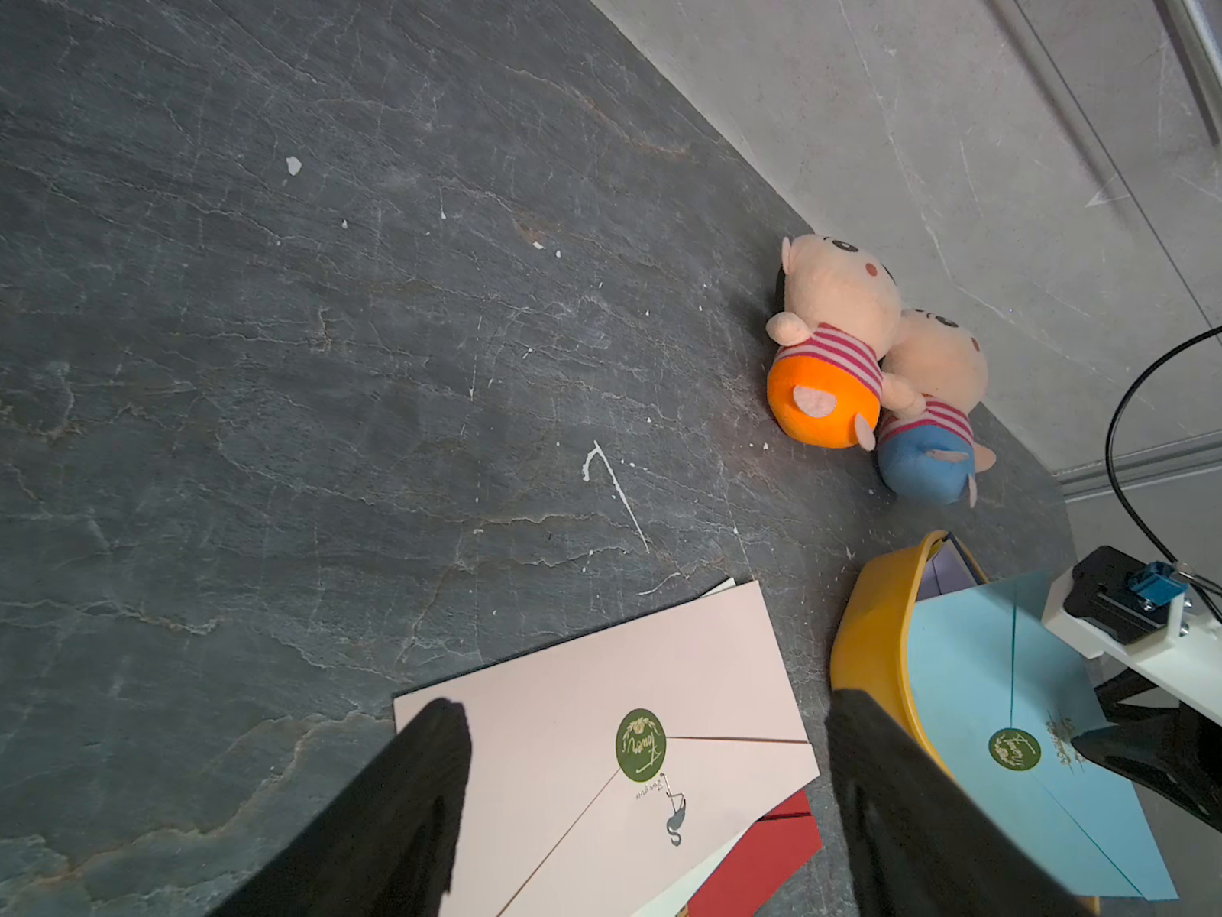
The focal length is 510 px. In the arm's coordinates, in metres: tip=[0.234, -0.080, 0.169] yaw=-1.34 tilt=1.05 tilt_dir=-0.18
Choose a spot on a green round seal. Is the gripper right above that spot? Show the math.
Green round seal: pixel (642, 733)
Where the gripper would land: (423, 715)
Error right in the image ≈ 0.110 m
Error up in the image ≈ -0.009 m
Image right, in the arm's axes = (cos(yaw), sin(yaw)) = (cos(-1.34), sin(-1.34)) = (0.229, -0.973)
Image up, in the arm's axes = (-sin(yaw), cos(yaw)) = (0.973, 0.229)
Move = error right × image right + error up × image up = 0.110 × (0.229, -0.973) + (-0.009) × (0.973, 0.229) = (0.016, -0.109) m
Goal = tip + move = (0.234, -0.080) + (0.016, -0.109) = (0.250, -0.189) m
Length of the move = √(0.016² + (-0.109)²) = 0.110 m
Lined up (within 0.02 m)? 0.110 ≥ 0.02, so no
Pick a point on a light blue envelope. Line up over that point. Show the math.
Light blue envelope: pixel (998, 676)
Where the gripper would land: (423, 715)
Error right in the image ≈ 0.331 m
Error up in the image ≈ 0.019 m
Image right, in the arm's axes = (cos(yaw), sin(yaw)) = (cos(-1.34), sin(-1.34)) = (0.229, -0.973)
Image up, in the arm's axes = (-sin(yaw), cos(yaw)) = (0.973, 0.229)
Move = error right × image right + error up × image up = 0.331 × (0.229, -0.973) + 0.019 × (0.973, 0.229) = (0.094, -0.318) m
Goal = tip + move = (0.234, -0.080) + (0.094, -0.318) = (0.328, -0.398) m
Length of the move = √(0.094² + (-0.318)²) = 0.332 m
Already lined up (within 0.02 m)? 0.332 ≥ 0.02, so no
